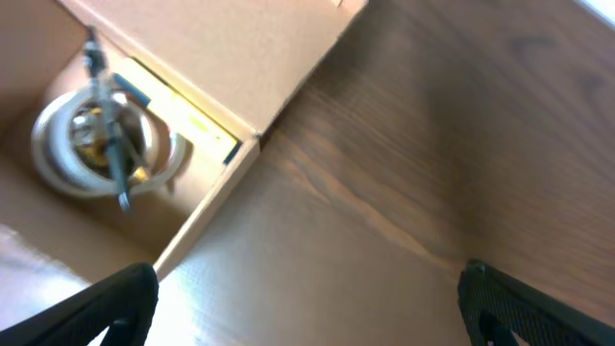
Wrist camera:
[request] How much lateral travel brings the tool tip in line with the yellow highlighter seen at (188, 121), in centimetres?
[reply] 9.3 left
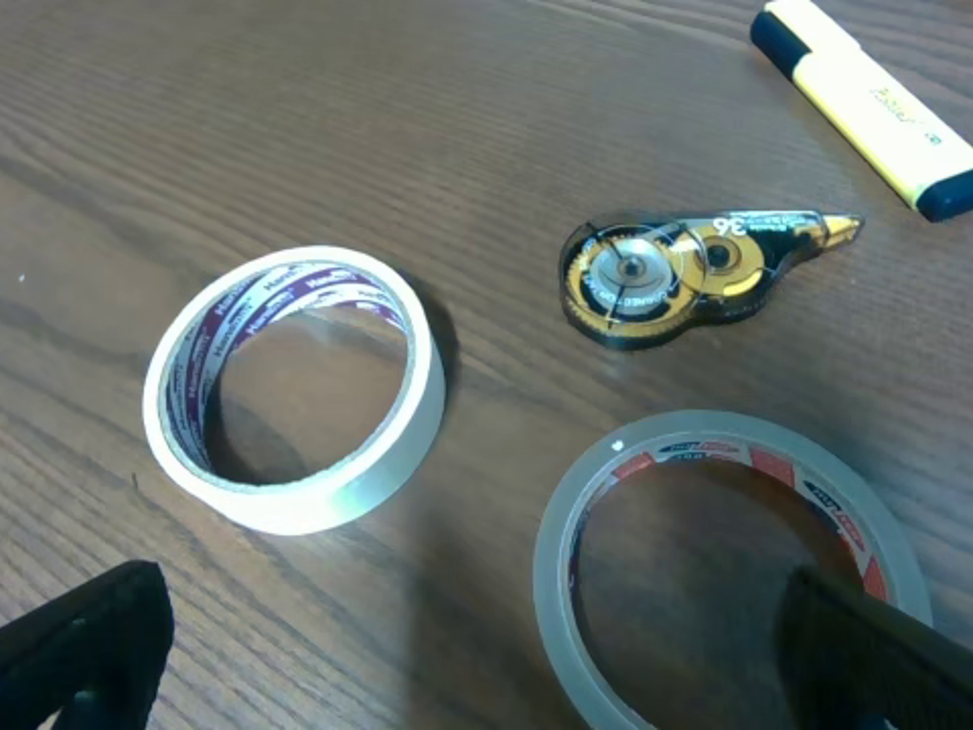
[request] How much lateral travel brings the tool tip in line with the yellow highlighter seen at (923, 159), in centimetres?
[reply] 15.2 right
